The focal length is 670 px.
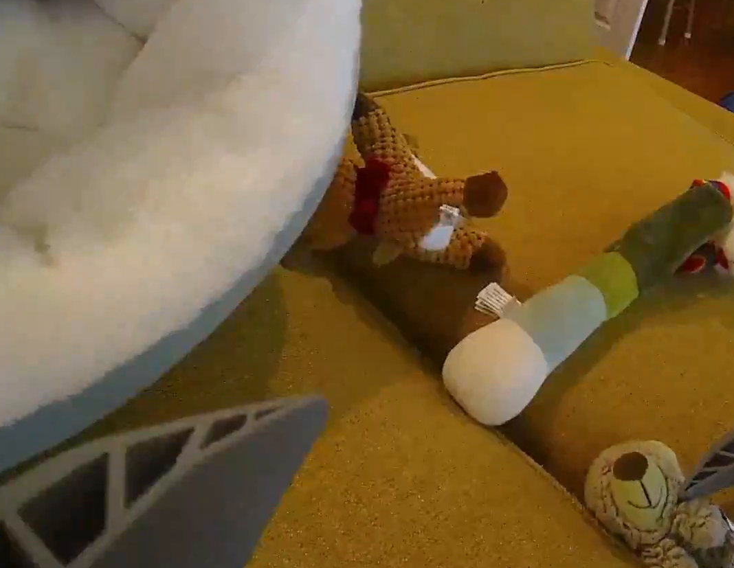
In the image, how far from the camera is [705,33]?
3.288 m

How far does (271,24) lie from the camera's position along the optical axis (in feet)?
1.200

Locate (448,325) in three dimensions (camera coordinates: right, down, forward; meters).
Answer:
(0.054, 0.031, 0.471)

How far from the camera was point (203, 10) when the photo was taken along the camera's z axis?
37.9cm

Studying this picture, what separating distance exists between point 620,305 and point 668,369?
0.054 m

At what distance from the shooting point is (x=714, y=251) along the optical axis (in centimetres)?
47.1

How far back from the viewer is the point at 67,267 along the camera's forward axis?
281 millimetres

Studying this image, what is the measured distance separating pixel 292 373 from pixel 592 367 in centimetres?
19.1

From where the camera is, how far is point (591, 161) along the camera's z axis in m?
0.639

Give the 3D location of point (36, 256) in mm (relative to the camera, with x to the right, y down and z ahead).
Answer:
(-131, -10, 281)

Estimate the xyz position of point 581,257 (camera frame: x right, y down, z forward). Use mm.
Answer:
(164, -19, 506)

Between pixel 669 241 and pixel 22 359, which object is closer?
pixel 22 359

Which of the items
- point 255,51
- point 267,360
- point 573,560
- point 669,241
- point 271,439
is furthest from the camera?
point 669,241

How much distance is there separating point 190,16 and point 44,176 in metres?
0.123

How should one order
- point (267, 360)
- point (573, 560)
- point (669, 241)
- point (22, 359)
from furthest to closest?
point (669, 241)
point (267, 360)
point (573, 560)
point (22, 359)

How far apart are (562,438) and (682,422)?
0.077m

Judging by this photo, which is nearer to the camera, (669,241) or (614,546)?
(614,546)

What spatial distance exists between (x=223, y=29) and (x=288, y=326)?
0.175 meters

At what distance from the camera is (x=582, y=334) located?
1.386ft

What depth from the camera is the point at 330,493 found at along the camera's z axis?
1.107 feet

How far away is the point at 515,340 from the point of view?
40.4cm

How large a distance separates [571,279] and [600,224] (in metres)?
0.138
